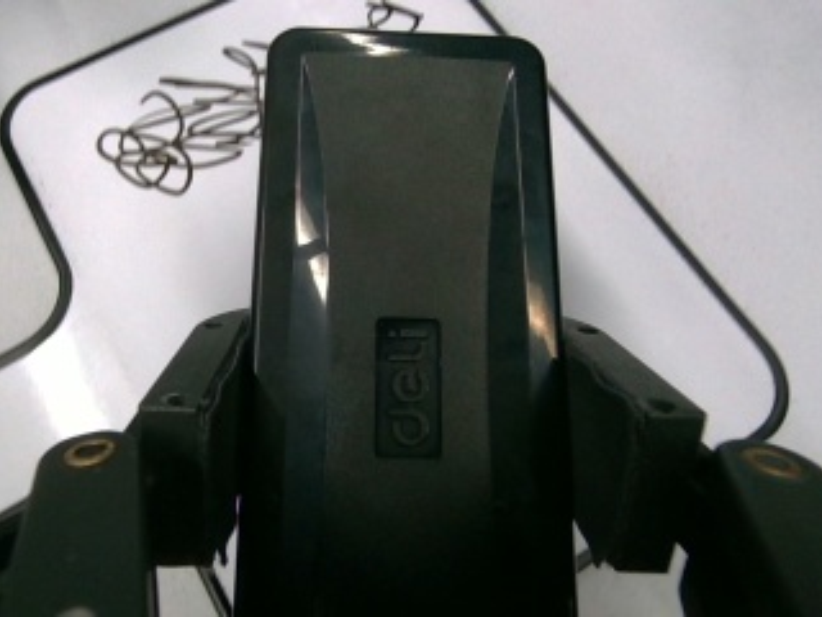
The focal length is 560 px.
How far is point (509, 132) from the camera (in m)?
0.081
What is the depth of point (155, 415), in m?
0.060
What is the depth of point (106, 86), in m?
0.182
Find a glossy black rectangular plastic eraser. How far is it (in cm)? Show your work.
Position in the image: (407, 489)
Edge pixels: (255, 322), (558, 322)
Size in the image = 558 - 255 = 303 px
Real size: about 4.2 cm
Distance from the camera = focal length * real size / size in the image = 560 * 4.2 / 303 = 7.8 cm
